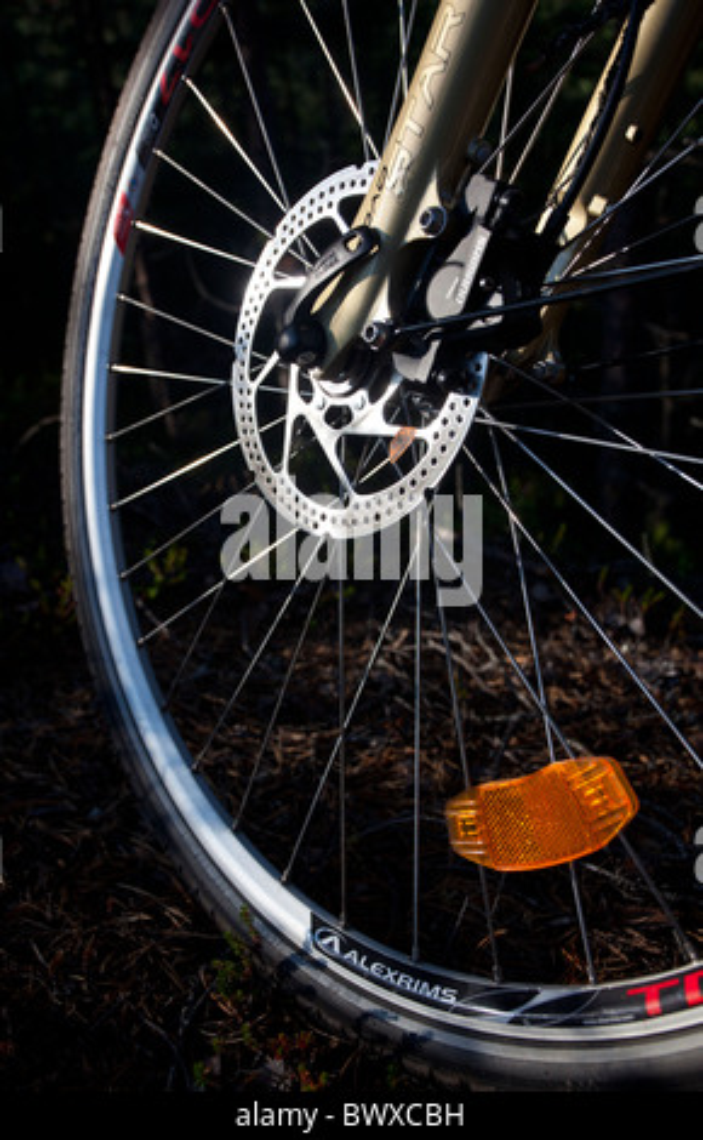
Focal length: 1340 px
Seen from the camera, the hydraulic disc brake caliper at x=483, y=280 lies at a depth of 53.1 cm.
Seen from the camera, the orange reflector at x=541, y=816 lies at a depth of 53.7 cm.
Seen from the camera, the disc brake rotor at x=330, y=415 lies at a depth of 60.2 cm.
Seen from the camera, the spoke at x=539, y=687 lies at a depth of 58.1 cm.
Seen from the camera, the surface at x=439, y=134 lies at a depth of 53.3 cm.
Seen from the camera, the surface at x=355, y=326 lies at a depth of 56.1 cm.
